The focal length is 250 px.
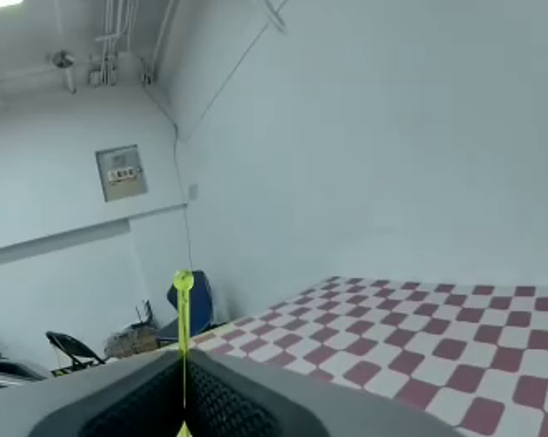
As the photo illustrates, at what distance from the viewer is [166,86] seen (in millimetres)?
2463

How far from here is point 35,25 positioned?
3.823 ft

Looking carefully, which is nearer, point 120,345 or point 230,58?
point 230,58

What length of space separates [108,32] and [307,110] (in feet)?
6.30

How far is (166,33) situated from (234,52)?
41.39 inches

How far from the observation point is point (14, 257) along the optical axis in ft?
5.03

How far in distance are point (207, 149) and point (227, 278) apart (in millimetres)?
1231

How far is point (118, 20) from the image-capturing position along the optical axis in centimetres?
150.1

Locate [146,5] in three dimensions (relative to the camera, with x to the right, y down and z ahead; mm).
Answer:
(-958, -1923, 1629)

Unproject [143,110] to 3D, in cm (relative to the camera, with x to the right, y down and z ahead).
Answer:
(-138.3, -125.1, 240.0)

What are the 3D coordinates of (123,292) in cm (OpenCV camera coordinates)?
(-150.7, 77.9, 218.0)

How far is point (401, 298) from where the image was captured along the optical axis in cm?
88.7

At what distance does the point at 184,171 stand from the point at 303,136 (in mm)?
1681

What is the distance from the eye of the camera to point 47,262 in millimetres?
1740

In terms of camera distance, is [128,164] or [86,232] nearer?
[86,232]

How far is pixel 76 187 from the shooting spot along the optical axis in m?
1.91

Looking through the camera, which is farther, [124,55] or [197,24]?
[124,55]

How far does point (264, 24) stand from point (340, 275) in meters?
1.39

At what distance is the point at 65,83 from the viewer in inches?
73.07

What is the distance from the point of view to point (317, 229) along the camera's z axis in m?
1.36

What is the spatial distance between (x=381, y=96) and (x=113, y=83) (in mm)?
2667
